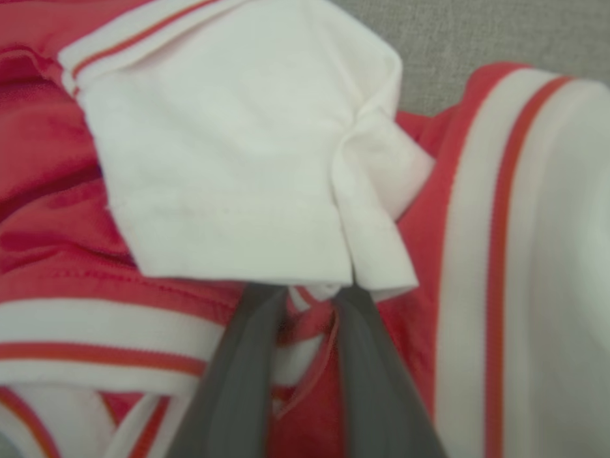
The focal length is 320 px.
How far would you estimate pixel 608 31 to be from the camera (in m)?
0.092

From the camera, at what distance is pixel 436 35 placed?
3.86 inches

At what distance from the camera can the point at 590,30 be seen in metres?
0.093

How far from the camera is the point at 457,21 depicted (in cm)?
9.9

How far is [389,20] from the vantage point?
0.103 meters

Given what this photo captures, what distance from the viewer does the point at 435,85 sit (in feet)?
0.305

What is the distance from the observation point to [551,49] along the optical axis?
3.62 inches

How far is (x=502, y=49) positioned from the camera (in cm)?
9.4
